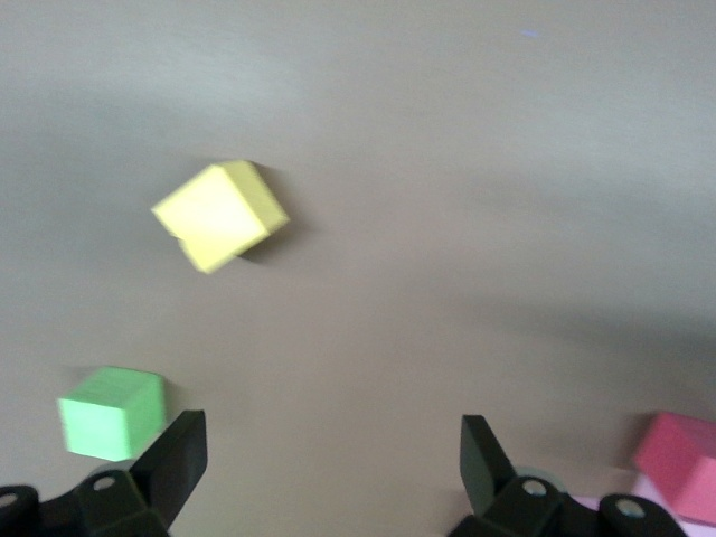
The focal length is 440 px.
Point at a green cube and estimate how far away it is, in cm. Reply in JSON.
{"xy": [113, 413], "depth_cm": 38.1}
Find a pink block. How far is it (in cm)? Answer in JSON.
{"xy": [677, 452], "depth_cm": 36.4}
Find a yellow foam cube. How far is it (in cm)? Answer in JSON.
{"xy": [225, 212], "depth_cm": 31.4}
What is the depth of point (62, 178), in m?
0.381
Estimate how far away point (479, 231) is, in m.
0.358
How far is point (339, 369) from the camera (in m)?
0.412
